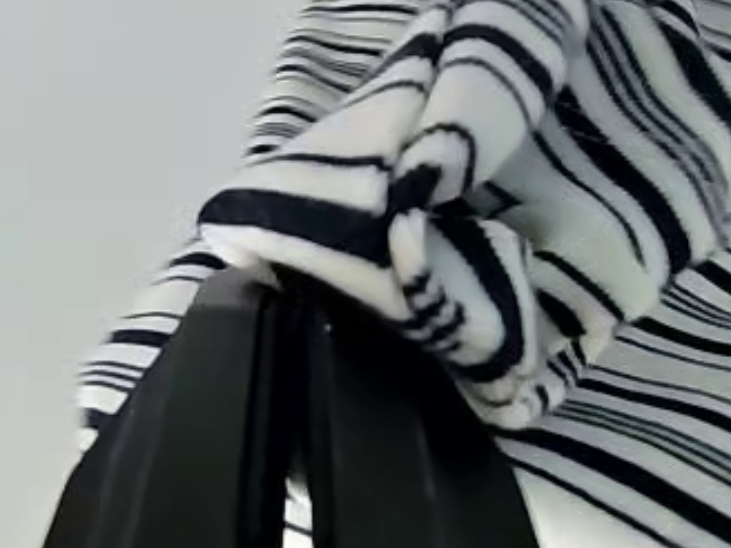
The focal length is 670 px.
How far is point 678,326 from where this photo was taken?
0.467ft

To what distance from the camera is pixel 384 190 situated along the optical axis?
0.069 meters

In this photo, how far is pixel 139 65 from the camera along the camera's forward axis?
23.1 cm

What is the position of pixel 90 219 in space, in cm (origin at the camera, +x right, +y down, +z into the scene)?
(-7.8, -1.5, 18.4)

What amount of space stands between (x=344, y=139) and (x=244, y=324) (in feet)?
0.076

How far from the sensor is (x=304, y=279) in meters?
0.072

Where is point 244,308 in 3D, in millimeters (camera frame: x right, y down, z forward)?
(-13, 4, 71)

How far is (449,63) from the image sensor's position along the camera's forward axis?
0.268 ft

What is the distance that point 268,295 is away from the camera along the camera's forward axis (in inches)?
2.88

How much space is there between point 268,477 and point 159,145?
16.3cm

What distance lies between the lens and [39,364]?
15.5 cm

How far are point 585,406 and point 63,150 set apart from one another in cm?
16.6

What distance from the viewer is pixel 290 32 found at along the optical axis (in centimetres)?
23.5

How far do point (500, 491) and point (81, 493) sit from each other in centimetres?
3.7

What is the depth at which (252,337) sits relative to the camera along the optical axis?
0.068 m

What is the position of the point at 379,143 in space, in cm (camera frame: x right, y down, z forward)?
(0.2, -1.4, 7.2)
